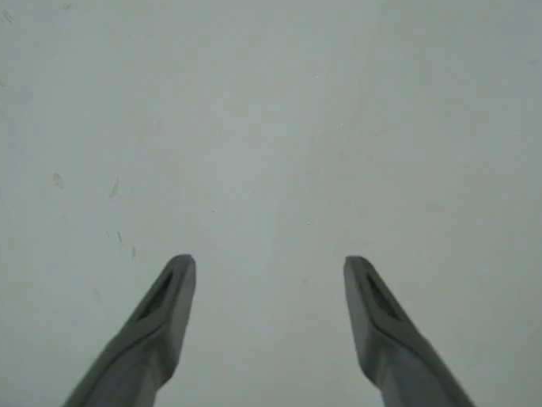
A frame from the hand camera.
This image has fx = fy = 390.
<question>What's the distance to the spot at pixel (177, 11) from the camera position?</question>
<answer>about 15.8 in</answer>
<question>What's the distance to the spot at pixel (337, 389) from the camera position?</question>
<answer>about 18.5 in</answer>
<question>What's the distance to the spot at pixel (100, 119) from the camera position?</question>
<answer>about 16.6 in</answer>
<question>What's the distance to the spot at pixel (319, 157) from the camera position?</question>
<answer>about 16.6 in</answer>
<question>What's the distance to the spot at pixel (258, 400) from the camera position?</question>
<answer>about 18.7 in</answer>
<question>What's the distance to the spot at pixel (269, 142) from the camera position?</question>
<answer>about 16.5 in</answer>
